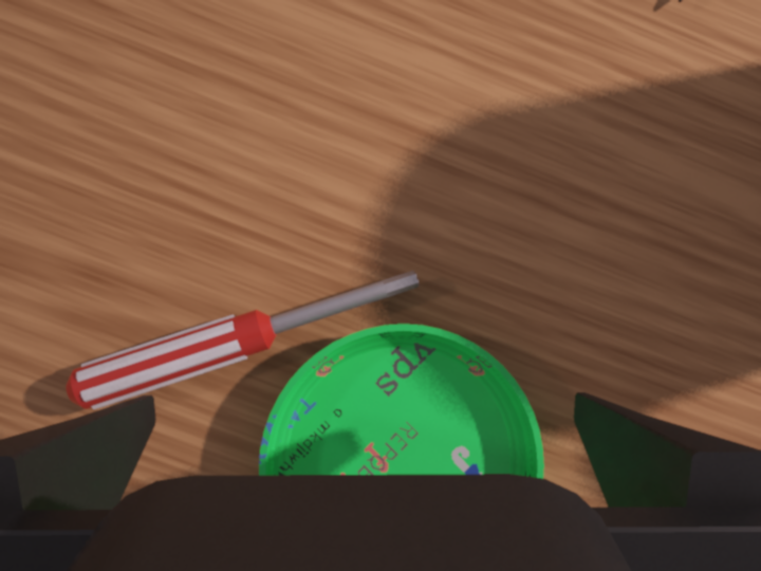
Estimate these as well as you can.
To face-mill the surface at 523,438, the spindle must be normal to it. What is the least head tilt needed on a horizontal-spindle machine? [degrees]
30
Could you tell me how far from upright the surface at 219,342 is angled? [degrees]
82
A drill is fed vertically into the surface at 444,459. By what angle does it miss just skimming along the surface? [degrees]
90
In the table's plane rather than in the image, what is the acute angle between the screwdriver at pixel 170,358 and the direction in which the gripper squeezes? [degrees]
18
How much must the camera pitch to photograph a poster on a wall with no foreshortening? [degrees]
86
